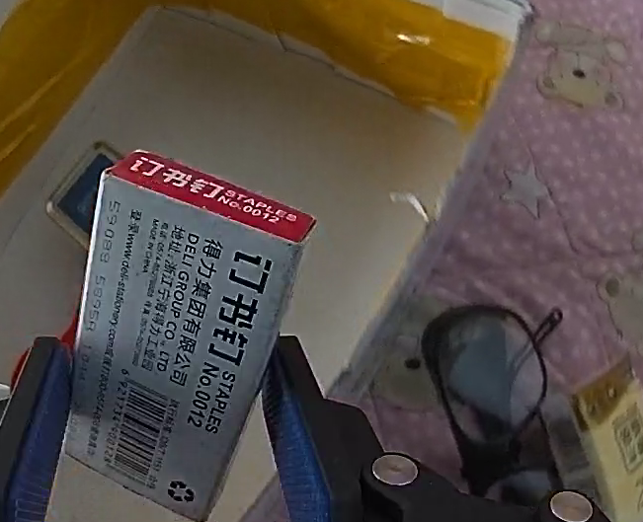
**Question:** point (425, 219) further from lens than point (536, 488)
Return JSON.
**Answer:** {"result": true}

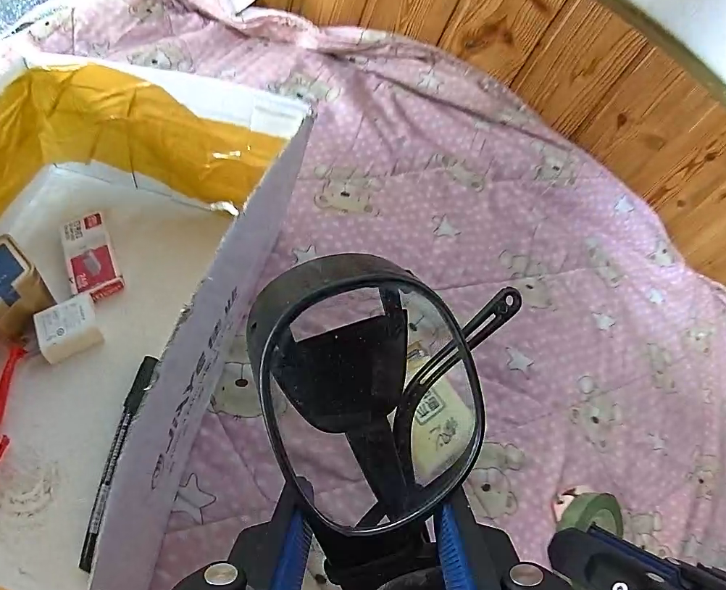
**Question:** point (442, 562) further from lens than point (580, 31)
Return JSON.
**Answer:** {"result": false}

